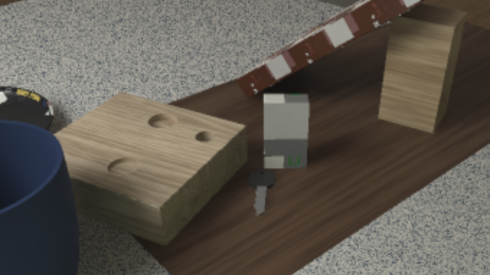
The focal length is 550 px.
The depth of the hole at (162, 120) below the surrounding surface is 0.6 cm.
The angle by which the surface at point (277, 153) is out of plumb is 0 deg.
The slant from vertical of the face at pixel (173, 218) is 0 deg.
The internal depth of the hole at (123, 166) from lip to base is 0.4 cm.
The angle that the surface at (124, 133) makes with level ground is 0 deg.
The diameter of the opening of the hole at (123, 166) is 2.1 cm.
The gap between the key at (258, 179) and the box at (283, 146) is 0.5 cm.
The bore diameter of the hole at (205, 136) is 1.5 cm.
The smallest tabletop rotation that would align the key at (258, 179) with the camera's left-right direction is 85 deg.
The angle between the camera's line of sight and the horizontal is 32 deg.
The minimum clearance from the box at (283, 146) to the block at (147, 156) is 1.3 cm.
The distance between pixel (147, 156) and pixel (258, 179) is 8.4 cm.
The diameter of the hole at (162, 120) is 2.2 cm.
